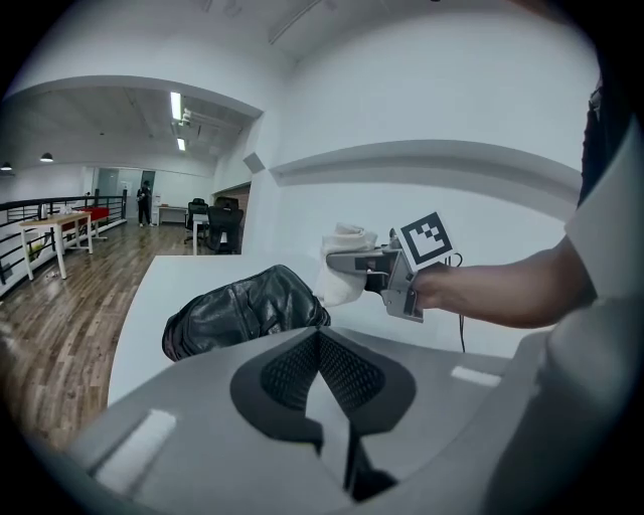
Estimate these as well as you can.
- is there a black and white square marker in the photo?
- yes, there's one on the device the person is holding.
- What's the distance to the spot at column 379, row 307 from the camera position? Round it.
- About 57 centimeters
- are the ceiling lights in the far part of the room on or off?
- they're on.
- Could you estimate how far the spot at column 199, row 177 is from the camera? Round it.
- About 437 centimeters
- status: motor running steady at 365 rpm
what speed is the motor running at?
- the motor is running at 365 rpm.
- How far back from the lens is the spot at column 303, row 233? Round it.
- About 127 centimeters
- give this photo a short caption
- hand-held gripper working over a white table
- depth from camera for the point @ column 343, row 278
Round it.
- About 26 centimeters
